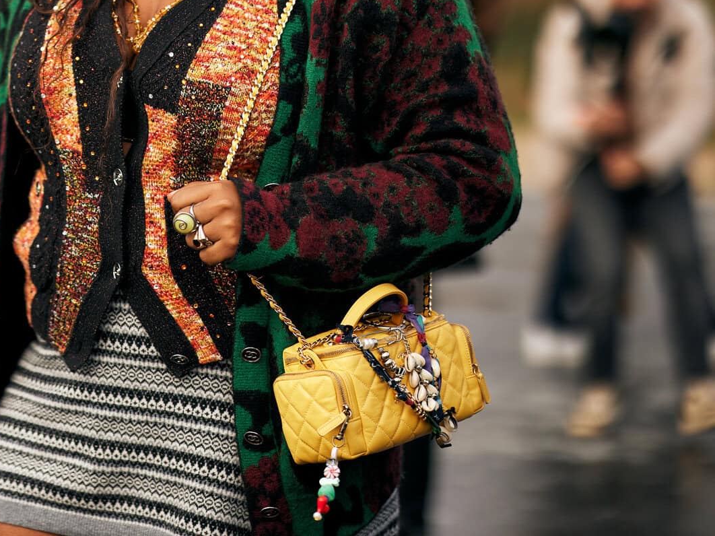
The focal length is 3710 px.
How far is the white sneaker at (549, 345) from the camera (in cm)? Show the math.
Edges: (519, 340), (585, 356)
Actual size across the view ≈ 30.0 cm
Size in pixels = sqrt((585 - 519)^2 + (356 - 340)^2) = 68 px
Distance = focal length * actual size / size in pixels = 3710 * 30.0 / 68 = 1636.8 cm
